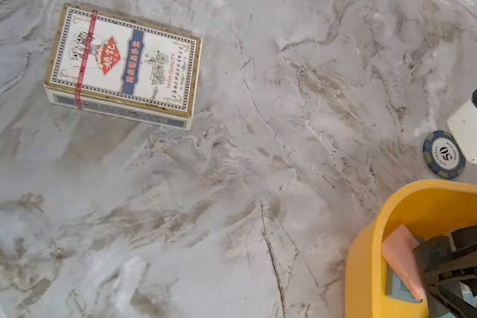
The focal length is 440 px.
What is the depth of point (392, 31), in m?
0.391
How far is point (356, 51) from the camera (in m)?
0.372
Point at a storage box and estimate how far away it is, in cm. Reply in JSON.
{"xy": [123, 66], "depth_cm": 28.3}
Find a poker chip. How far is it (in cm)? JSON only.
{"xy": [444, 157], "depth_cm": 36.5}
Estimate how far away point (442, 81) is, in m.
0.393
